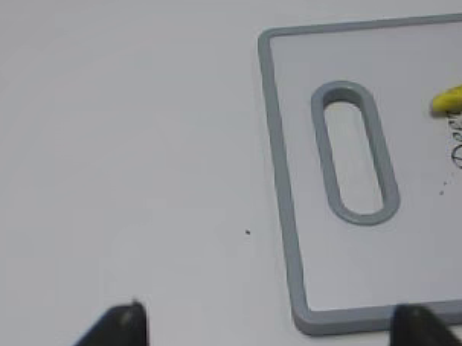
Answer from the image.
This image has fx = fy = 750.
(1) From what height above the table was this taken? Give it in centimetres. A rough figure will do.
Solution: 34 cm.
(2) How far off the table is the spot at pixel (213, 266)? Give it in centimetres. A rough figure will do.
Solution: 0 cm.
